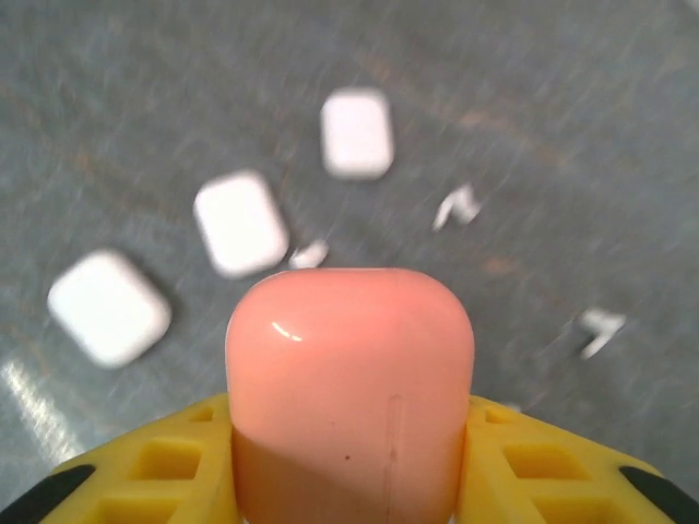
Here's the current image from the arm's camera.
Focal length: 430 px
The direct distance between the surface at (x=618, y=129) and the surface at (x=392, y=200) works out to 200 mm.
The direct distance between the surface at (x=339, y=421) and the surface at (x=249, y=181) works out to 206 mm.
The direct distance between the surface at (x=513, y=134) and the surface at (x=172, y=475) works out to 314 mm.
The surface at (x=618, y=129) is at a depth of 334 mm.
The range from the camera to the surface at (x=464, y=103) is 317 mm.
